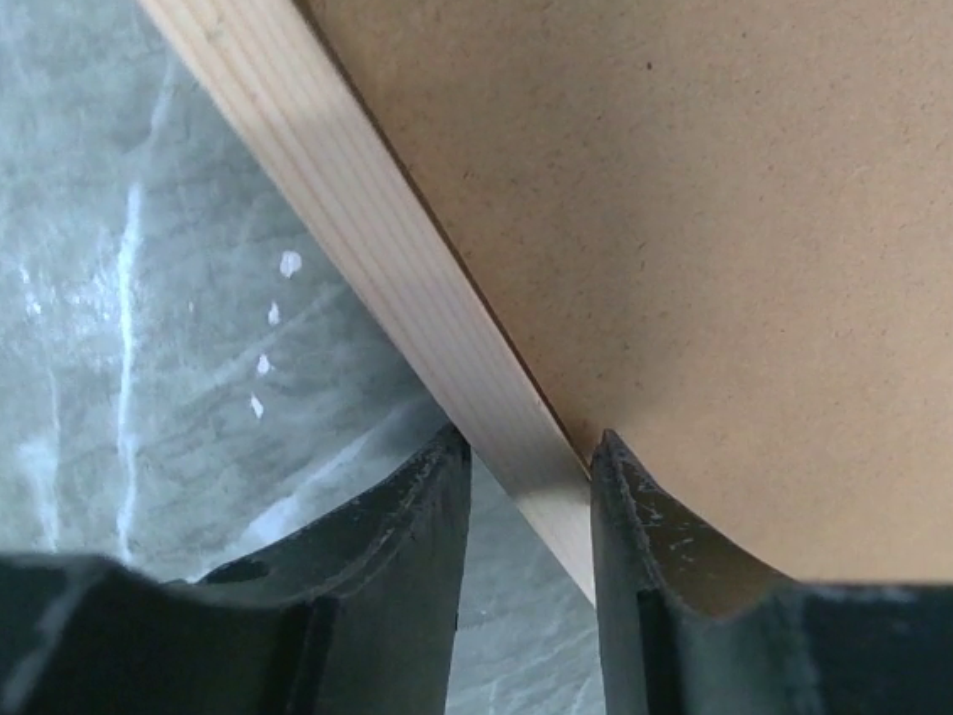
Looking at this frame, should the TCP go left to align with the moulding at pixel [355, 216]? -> yes
